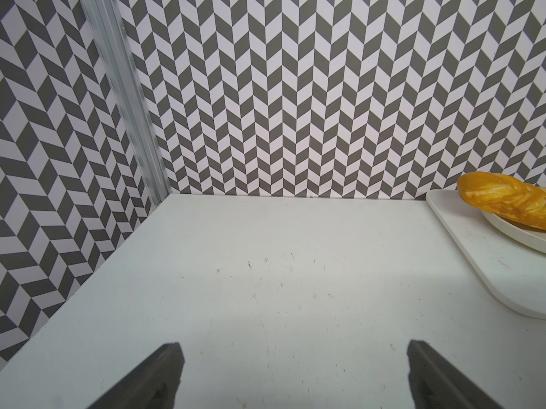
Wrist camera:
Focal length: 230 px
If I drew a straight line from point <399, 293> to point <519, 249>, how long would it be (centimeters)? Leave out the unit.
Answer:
19.5
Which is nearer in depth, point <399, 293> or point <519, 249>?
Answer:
point <399, 293>
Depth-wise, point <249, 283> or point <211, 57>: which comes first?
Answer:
point <249, 283>
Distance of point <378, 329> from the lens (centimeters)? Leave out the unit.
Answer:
21.9
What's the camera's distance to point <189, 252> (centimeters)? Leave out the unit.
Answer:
32.0
